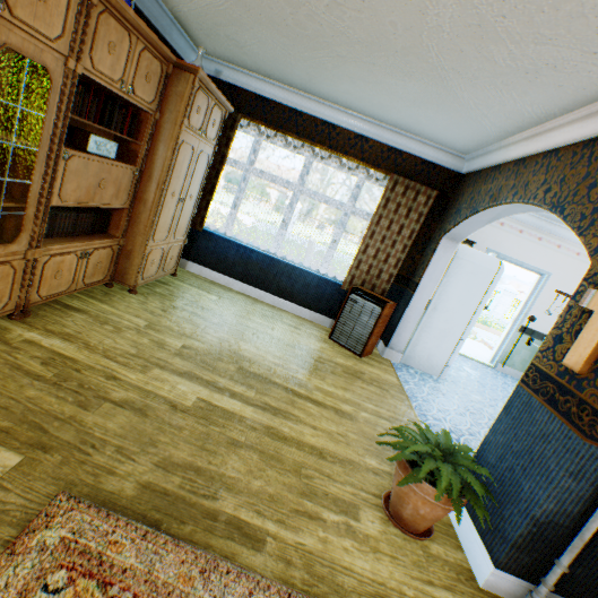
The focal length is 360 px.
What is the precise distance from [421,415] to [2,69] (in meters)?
4.92

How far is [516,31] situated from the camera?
2432mm

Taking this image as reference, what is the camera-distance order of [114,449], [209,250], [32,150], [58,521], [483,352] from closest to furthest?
1. [58,521]
2. [114,449]
3. [32,150]
4. [209,250]
5. [483,352]

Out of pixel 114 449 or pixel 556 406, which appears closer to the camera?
pixel 114 449

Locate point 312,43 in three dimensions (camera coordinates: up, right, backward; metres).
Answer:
(2.57, 0.12, -3.64)

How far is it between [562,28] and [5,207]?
155 inches

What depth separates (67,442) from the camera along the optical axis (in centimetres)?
197

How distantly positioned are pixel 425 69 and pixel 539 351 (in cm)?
259

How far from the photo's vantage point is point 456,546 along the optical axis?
2524 mm

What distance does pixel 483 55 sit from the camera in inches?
111

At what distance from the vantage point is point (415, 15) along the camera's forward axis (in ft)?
8.63

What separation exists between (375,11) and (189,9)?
2.37 metres

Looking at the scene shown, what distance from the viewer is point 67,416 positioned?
214cm

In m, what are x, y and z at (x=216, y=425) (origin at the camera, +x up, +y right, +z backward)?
(-0.93, -0.62, -2.64)

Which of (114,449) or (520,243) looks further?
(520,243)

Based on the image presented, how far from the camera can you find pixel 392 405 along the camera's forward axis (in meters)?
4.28

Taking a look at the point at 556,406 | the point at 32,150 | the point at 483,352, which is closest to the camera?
the point at 556,406

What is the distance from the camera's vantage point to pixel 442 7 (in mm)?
2449

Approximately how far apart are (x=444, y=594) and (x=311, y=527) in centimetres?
82

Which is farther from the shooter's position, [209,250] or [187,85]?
[209,250]

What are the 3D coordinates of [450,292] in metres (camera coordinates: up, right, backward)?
(0.11, 2.28, -5.69)

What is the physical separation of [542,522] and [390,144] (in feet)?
16.0

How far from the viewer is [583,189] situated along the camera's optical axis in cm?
285
